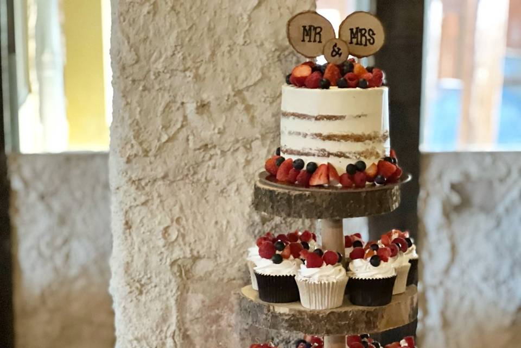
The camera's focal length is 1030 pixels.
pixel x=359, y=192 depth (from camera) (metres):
1.40
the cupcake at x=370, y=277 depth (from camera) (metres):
1.45
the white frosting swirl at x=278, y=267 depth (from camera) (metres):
1.48
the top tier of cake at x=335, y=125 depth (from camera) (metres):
1.42
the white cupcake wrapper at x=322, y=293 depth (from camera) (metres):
1.43
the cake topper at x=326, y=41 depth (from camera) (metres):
1.47
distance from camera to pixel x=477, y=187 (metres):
1.92
